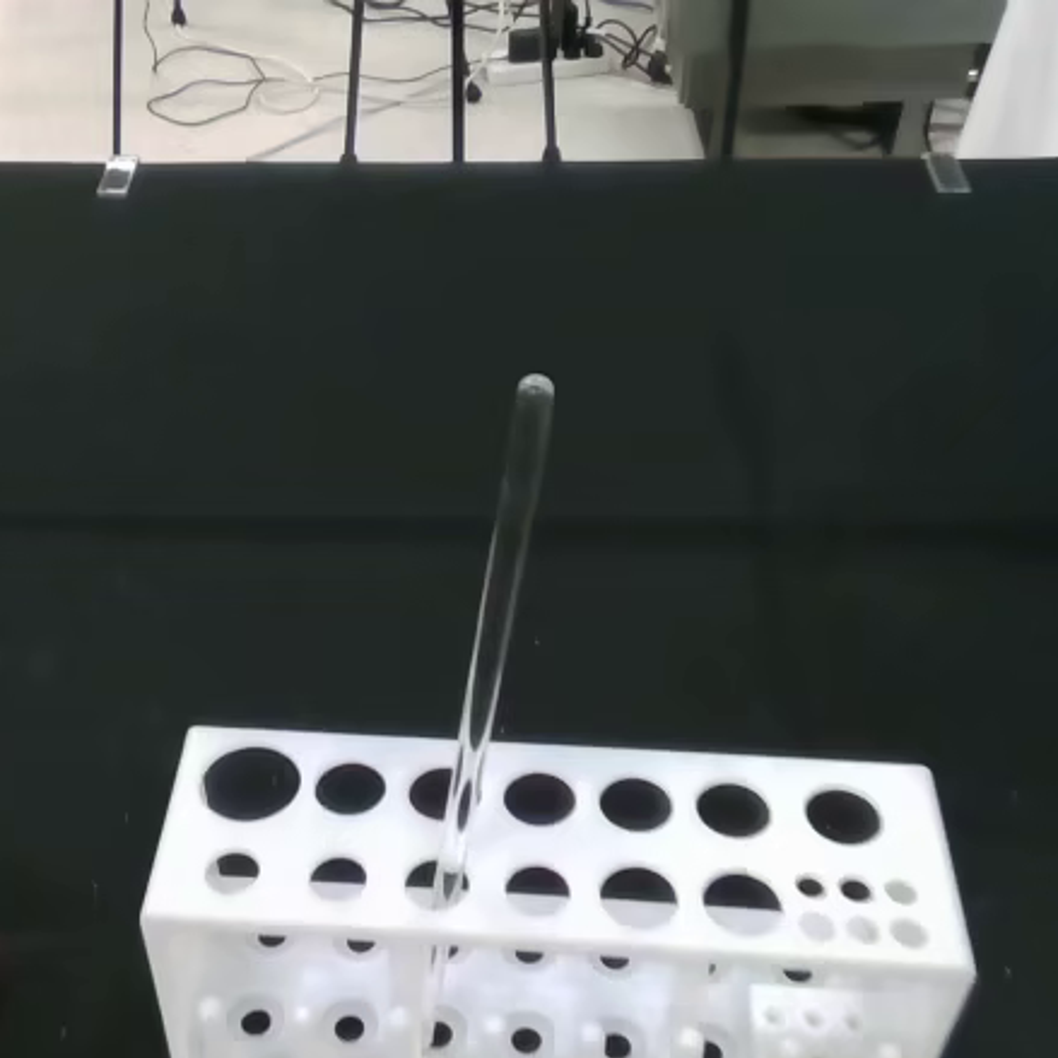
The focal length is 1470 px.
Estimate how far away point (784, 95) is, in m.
2.19
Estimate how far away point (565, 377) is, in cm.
74.1
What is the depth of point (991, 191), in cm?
86.4
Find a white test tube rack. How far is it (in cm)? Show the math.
Pixel: (557, 938)
Edges: (145, 941), (970, 941)
Size in pixels = 970 - 145 = 825 px
True size ~ 22.7 cm
Distance from the camera = focal length * true size / size in pixels = 1470 * 22.7 / 825 = 40.4 cm
